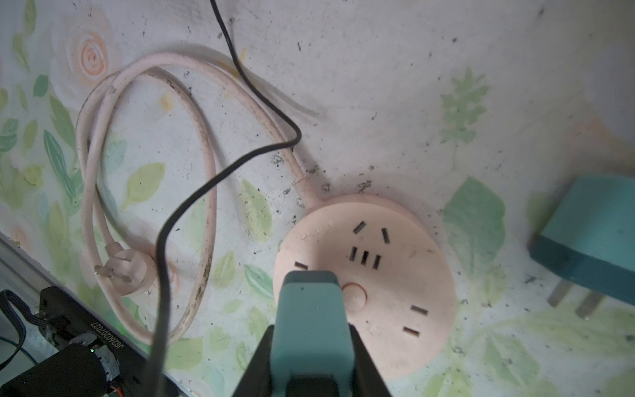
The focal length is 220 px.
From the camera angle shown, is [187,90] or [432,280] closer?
[432,280]

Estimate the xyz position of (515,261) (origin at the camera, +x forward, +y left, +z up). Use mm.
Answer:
(124, -114, -28)

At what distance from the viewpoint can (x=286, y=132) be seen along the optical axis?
14.8 centimetres

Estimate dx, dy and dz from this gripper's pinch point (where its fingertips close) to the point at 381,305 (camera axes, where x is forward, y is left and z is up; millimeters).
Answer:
(25, -37, 1)

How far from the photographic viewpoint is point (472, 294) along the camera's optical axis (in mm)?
134

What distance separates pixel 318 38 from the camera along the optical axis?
0.433ft

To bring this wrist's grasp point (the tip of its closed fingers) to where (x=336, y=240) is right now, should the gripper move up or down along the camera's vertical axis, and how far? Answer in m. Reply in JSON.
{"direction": "up", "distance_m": 0.034}

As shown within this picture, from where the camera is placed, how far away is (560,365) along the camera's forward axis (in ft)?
0.416

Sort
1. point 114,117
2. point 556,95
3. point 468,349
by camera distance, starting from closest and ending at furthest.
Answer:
point 556,95 → point 468,349 → point 114,117

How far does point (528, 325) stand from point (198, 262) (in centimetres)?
23.2

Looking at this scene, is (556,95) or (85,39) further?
(85,39)

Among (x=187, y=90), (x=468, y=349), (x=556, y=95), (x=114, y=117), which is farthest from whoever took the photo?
(x=114, y=117)

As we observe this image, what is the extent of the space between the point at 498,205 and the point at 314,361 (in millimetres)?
124

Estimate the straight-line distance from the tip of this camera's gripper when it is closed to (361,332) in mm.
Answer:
45

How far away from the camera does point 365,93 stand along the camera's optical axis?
5.13 inches

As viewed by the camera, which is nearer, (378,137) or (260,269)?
(378,137)

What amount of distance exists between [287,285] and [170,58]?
164 mm

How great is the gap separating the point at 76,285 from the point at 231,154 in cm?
24.9

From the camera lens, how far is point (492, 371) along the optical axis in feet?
0.453

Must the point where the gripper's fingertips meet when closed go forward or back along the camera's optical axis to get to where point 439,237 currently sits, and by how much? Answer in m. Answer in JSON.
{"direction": "forward", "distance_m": 0.038}

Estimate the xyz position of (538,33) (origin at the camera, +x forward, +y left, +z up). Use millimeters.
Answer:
(105, -107, 76)

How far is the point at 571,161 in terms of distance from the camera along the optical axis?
0.110 meters

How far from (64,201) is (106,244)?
81 mm

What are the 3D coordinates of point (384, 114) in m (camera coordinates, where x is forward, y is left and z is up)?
(0.129, -0.042, 0.050)

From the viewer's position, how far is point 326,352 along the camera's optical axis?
2.64 inches

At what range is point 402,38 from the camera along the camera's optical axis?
120 mm

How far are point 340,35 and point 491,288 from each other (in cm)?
16.3
